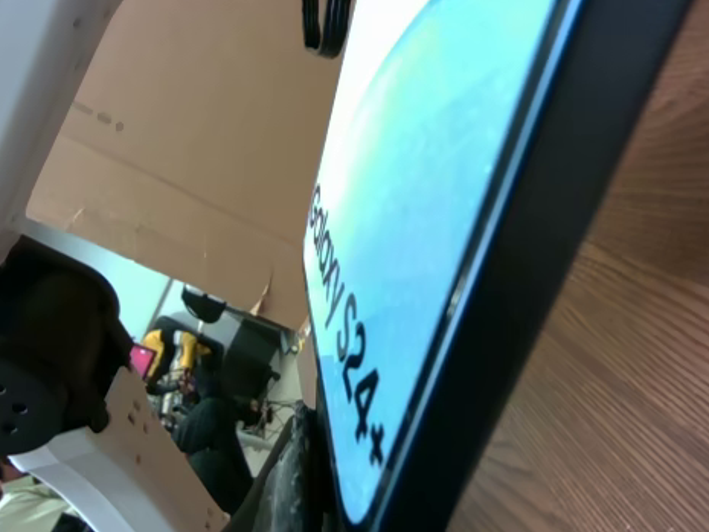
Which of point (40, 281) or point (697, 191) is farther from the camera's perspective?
point (697, 191)

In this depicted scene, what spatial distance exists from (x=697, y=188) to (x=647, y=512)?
0.670 ft

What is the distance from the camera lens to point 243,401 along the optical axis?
327.8cm

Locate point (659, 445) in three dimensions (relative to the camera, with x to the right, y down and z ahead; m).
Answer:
(0.171, 0.101, 0.278)

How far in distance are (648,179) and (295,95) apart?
22.91 inches

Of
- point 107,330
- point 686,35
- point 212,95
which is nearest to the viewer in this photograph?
point 107,330

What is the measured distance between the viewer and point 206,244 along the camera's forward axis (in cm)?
82.0

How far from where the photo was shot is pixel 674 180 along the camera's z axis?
34.2cm

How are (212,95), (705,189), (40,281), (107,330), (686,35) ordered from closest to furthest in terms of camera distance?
(40,281) < (107,330) < (705,189) < (686,35) < (212,95)

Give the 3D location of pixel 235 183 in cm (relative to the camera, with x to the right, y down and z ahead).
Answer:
(-19.5, -13.5, 80.9)

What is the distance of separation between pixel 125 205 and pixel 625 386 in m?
0.73

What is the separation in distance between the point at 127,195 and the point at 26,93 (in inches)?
25.43

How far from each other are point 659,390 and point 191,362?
326.1 cm

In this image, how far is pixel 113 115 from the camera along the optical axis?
29.67 inches

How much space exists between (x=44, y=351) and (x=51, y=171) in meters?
0.63

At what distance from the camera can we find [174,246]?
2.653 ft

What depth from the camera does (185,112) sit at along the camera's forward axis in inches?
30.38

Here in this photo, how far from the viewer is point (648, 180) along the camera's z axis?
1.187ft

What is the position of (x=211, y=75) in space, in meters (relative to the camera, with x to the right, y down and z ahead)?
(-0.225, -0.300, 0.770)

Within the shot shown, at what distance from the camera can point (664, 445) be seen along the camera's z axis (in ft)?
0.91

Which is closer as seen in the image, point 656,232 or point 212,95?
point 656,232

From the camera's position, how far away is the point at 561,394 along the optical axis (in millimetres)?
353

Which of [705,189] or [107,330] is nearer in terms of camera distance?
[107,330]
